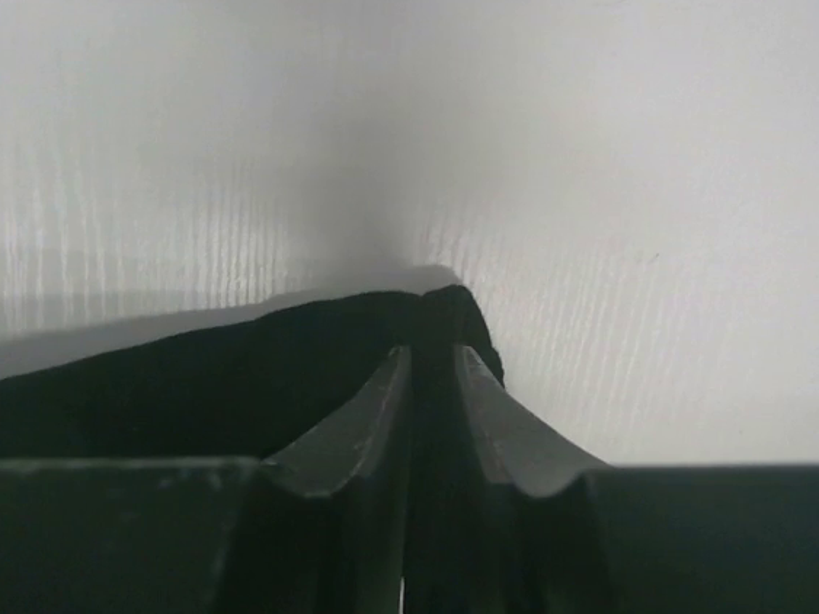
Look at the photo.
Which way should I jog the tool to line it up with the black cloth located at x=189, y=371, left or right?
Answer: left
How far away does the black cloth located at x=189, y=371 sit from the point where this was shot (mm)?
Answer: around 157 millimeters
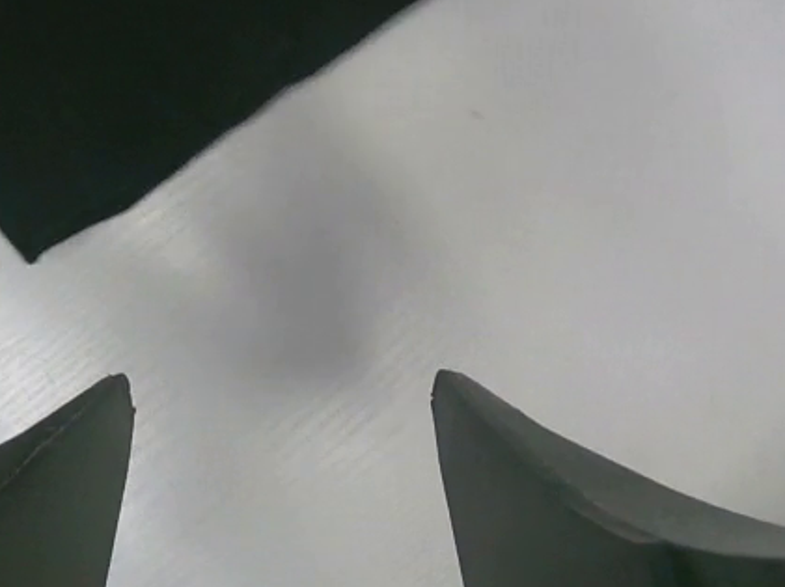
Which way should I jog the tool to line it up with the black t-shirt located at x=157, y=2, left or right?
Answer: left
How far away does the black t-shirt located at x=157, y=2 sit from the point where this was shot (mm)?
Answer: around 228 millimeters
